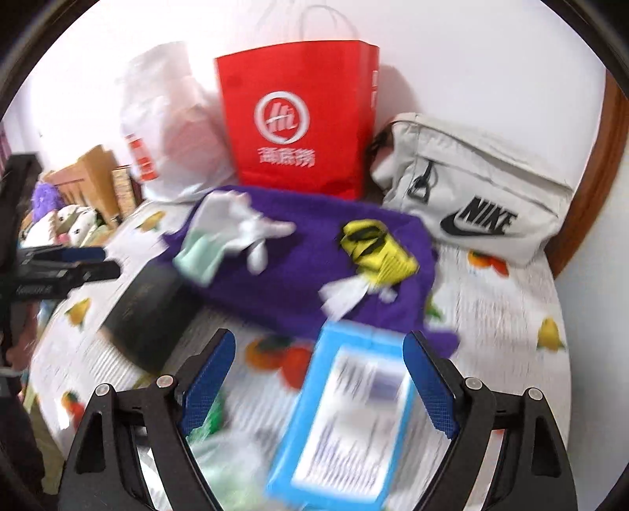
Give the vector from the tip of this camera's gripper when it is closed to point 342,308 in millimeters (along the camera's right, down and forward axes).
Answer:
(24, 9, 136)

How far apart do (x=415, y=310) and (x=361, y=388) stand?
0.363 ft

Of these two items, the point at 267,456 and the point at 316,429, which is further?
the point at 267,456

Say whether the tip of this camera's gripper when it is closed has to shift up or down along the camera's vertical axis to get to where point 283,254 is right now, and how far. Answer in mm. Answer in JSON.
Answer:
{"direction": "up", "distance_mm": 54}

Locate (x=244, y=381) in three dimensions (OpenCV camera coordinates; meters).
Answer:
(-0.079, 0.119, 0.225)

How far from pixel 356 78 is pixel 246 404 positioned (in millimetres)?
391

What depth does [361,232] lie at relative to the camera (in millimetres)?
307

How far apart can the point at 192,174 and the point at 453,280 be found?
0.46 m

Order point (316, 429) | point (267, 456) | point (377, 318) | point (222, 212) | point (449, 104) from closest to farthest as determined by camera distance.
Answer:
point (316, 429), point (267, 456), point (377, 318), point (222, 212), point (449, 104)

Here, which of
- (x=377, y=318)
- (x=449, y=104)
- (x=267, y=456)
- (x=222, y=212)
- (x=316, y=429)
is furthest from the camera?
(x=449, y=104)

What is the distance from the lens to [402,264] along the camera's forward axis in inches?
10.14

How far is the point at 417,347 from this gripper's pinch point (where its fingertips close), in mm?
54

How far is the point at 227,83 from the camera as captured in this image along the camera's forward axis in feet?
0.90

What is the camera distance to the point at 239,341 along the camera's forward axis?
253 mm

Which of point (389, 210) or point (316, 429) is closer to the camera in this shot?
point (316, 429)

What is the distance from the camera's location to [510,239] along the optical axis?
283 millimetres

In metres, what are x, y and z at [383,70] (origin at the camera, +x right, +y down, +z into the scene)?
(0.108, -0.331, 0.297)

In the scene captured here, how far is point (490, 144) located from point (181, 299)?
451mm

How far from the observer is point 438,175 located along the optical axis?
0.29 metres

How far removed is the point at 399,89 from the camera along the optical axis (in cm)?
31.4

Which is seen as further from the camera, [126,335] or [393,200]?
[393,200]

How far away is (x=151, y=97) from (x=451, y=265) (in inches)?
21.32

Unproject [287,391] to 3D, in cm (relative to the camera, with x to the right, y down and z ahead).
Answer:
(-3.2, 12.5, 21.9)

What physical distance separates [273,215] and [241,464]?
35.0cm

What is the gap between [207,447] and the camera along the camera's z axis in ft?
0.57

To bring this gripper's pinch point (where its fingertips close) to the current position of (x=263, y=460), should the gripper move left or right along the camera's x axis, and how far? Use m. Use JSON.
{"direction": "left", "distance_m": 0.054}

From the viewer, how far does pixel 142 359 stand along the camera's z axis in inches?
7.49
